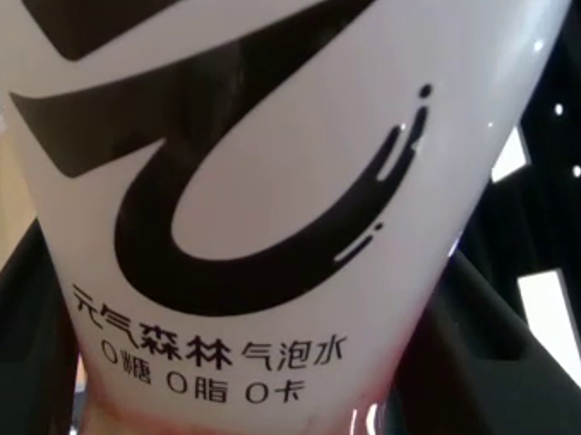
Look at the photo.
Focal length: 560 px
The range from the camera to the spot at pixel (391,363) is 9 centimetres.
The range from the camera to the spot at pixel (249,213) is 6 centimetres.
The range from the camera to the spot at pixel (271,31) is 5 centimetres.
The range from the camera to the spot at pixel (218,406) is 8 centimetres.
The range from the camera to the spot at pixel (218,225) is 6 centimetres.
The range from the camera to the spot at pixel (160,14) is 5 centimetres.
